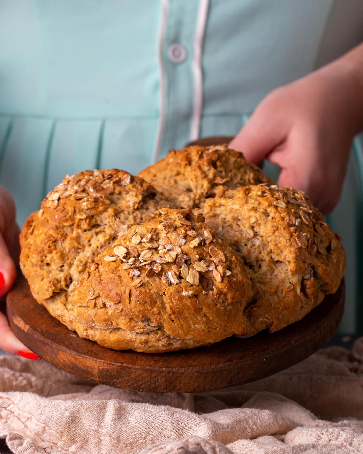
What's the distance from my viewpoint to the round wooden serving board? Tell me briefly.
The round wooden serving board sits about 42.4 centimeters away.
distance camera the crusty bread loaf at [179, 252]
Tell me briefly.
Maybe 42.3 centimeters.
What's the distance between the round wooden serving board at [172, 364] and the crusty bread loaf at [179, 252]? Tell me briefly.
Close to 6.8 centimeters.
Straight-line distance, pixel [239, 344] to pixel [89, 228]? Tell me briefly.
About 12.5 centimeters.
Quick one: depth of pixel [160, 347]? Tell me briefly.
Roughly 42.7 centimeters from the viewpoint.
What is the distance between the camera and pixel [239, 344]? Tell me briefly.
Approximately 44.0 centimeters.
